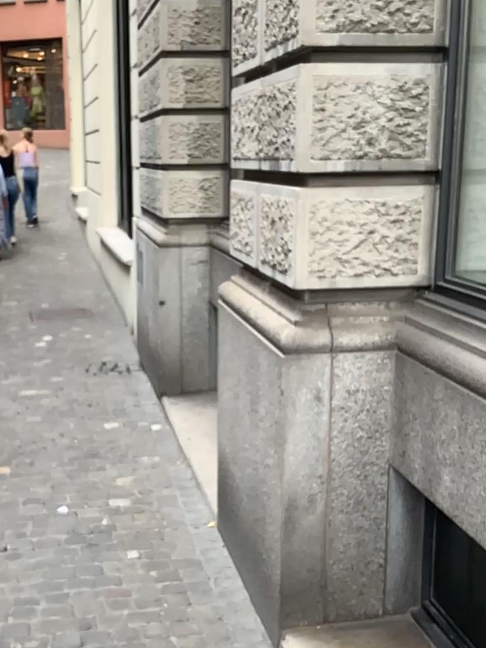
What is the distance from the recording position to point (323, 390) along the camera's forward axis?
2.75m

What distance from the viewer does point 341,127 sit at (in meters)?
2.65

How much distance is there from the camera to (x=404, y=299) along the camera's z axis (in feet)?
8.69

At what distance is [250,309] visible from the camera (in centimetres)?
314

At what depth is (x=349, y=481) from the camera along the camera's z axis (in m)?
2.81

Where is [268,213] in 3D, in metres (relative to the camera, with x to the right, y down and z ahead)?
(0.08, -0.34, 3.06)

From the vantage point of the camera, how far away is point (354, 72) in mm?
2634

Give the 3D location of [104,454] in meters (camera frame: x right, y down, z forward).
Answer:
(-0.70, 0.66, 4.86)

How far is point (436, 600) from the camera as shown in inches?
109

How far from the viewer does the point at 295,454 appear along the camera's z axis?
276 cm

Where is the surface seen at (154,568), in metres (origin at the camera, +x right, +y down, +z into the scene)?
(-0.32, 0.89, 3.52)

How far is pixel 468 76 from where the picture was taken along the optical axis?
2778 mm
